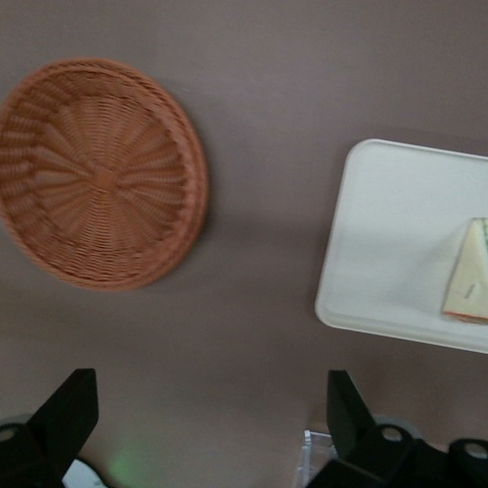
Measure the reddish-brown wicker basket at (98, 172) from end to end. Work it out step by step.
True span ≈ 29.1 cm
Endpoints: (32, 74), (165, 273)
Span in pixels = √((165 - 32)² + (273 - 74)²) = 239 px
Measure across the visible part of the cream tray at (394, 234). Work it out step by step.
True span ≈ 26.8 cm
Endpoints: (439, 345), (469, 155)
Span in pixels = √((469 - 439)² + (345 - 155)²) = 192 px
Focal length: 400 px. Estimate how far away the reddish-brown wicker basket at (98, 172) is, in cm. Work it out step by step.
Depth = focal length · true span / span in pixels = 400 · 29.1 / 239 = 48.7 cm
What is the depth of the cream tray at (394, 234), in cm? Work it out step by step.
Depth = focal length · true span / span in pixels = 400 · 26.8 / 192 = 55.8 cm
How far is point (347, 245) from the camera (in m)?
0.545
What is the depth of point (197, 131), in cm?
52.4
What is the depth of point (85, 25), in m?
0.504
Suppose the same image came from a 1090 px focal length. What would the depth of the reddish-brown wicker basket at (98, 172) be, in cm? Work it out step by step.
Depth = focal length · true span / span in pixels = 1090 · 29.1 / 239 = 132.7 cm
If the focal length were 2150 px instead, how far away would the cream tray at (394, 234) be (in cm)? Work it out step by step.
Depth = focal length · true span / span in pixels = 2150 · 26.8 / 192 = 300.1 cm
